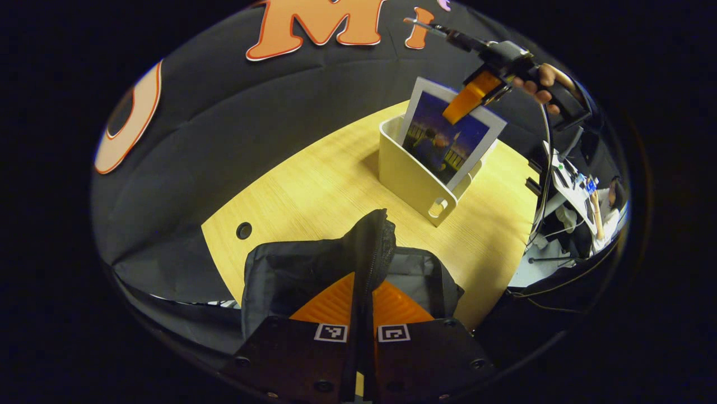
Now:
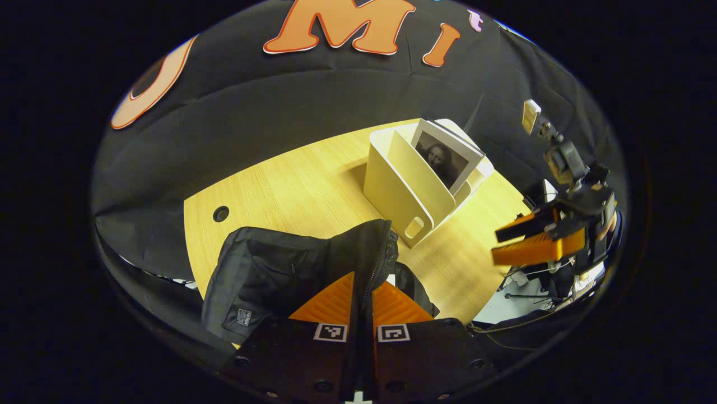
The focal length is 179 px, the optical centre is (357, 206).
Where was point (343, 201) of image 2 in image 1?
[362, 194]
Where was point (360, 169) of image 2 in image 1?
[371, 159]
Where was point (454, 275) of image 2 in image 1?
[483, 247]
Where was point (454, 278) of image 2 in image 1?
[483, 250]
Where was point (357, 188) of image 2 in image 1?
[373, 178]
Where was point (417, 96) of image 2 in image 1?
[406, 79]
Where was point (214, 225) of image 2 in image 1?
[240, 243]
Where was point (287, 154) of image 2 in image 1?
[294, 157]
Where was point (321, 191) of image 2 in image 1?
[339, 187]
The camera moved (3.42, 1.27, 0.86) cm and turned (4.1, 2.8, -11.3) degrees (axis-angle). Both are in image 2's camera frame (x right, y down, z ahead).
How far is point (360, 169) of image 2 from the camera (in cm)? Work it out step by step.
In image 1: (371, 159)
Lens distortion: too large to triangulate
Depth: about 54.5 cm
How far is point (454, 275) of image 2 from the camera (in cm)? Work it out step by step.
In image 1: (483, 247)
Lens distortion: too large to triangulate
Depth: about 37.0 cm
